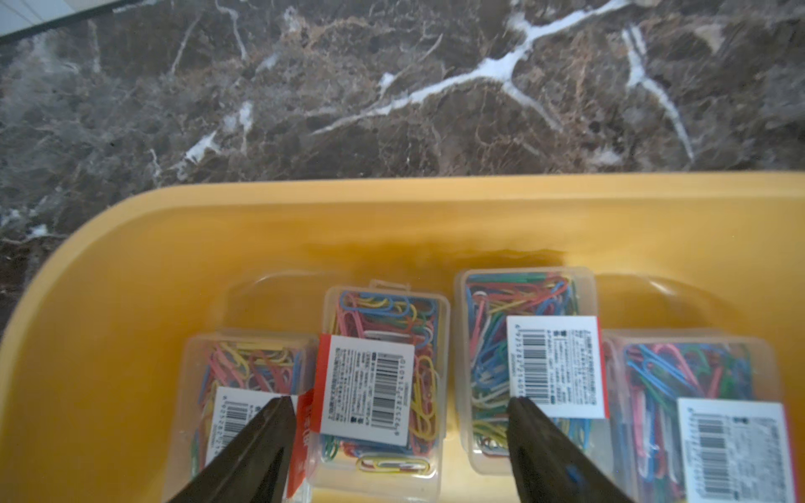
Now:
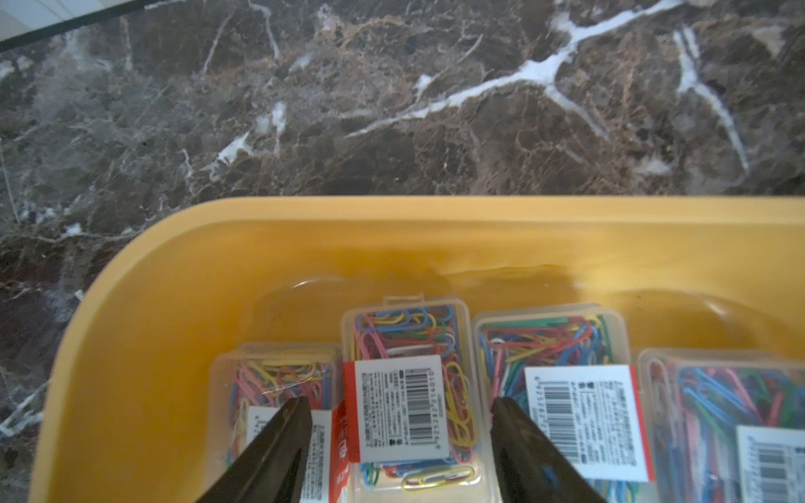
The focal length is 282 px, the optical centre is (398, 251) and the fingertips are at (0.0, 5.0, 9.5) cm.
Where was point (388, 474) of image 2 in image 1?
[346, 452]
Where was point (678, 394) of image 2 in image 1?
[626, 372]
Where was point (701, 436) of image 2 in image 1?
[646, 410]
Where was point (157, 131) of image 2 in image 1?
[125, 132]
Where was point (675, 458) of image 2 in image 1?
[623, 432]
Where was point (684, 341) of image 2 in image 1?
[632, 322]
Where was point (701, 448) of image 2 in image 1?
[646, 421]
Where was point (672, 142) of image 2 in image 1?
[622, 134]
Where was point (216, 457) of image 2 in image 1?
[181, 435]
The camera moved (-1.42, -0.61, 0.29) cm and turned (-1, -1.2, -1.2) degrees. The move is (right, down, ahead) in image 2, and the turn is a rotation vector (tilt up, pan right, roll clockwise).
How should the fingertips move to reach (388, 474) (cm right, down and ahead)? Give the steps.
Match in image 1: (346, 452)
Lens distortion: small
With the camera's turn undone = (346, 452) rotated by (1, 1.2, 1.2) degrees = (349, 443)
Shift in x = 349 - 388 = -39 px
Pixels from centre = 349 - 398 = -49 px
Depth = (focal length * move right - pixels from centre * move ahead) / shift = (282 * (-1.42) - (-49) * 0.29) / (-39) = (-400.44 - (-14.21)) / (-39) = -386.23 / (-39) = 9.9 cm
Right of the camera ≈ -0.4 cm
Down from the camera ≈ 7.3 cm
Offset = (right, down, depth) - fingertips = (-0.4, 7.3, 9.9) - (0.0, 5.0, 9.5) = (-0.4, 2.3, 0.4) cm
If I closed now, would that point be between the fingertips? no
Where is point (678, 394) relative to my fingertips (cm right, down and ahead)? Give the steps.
Match in image 1: (626, 372)
Lens distortion: small
With the camera's turn undone = (626, 372) rotated by (1, 1.2, 1.2) degrees = (632, 373)
Shift in x = 632 - 678 = -46 px
Pixels from centre = 632 - 398 = 234 px
Depth = (focal length * move right - pixels from centre * move ahead) / shift = (282 * (-1.42) - 234 * 0.29) / (-46) = (-400.44 - 67.86) / (-46) = -468.3 / (-46) = 10.2 cm
Right of the camera ≈ 10.2 cm
Down from the camera ≈ 4.9 cm
Offset = (right, down, depth) - fingertips = (10.2, 4.9, 10.2) - (0.0, 5.0, 9.5) = (10.2, -0.1, 0.7) cm
If I closed now, would that point be between the fingertips? no
